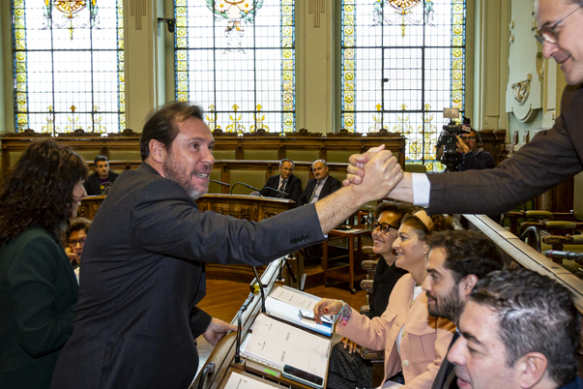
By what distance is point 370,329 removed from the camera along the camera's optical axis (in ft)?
10.2

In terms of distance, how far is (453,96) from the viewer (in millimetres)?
10604

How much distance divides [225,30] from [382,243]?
8.36m

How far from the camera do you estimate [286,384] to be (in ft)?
7.07

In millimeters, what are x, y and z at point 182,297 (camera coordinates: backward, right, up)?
(-1883, -340, -325)

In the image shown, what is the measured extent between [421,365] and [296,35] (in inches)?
342

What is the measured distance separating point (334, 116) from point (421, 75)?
179 cm

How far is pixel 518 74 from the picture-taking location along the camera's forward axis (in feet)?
27.2

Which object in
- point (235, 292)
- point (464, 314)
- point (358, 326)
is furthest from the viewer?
point (235, 292)

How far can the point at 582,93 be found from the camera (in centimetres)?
165

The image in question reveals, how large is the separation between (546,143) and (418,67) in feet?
30.2

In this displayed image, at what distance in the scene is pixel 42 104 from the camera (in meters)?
11.6

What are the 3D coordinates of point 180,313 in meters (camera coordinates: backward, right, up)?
(-1.87, -0.34, -0.37)

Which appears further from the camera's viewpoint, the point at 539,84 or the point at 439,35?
the point at 439,35

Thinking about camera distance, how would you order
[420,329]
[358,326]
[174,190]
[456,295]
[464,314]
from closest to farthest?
1. [464,314]
2. [174,190]
3. [456,295]
4. [420,329]
5. [358,326]

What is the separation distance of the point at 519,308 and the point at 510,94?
817cm

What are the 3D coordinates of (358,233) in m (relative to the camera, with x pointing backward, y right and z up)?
(-6.34, 0.74, -0.42)

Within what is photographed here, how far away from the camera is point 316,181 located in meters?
7.94

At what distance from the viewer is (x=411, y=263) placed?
9.72ft

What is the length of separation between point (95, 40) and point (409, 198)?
1073 cm

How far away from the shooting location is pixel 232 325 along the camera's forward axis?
2.64 meters

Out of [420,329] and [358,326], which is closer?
[420,329]

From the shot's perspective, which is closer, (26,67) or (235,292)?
(235,292)
